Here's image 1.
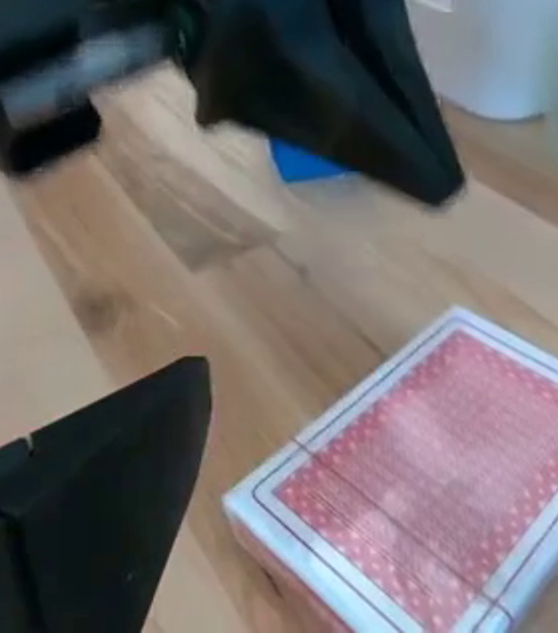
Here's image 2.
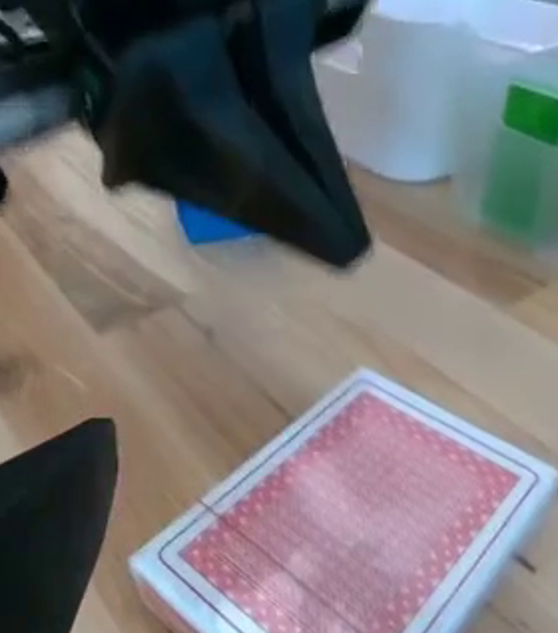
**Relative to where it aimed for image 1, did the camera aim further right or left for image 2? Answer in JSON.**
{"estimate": "right"}

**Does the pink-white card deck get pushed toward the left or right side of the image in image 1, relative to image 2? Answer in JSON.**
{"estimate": "right"}

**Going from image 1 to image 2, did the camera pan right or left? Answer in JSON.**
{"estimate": "right"}

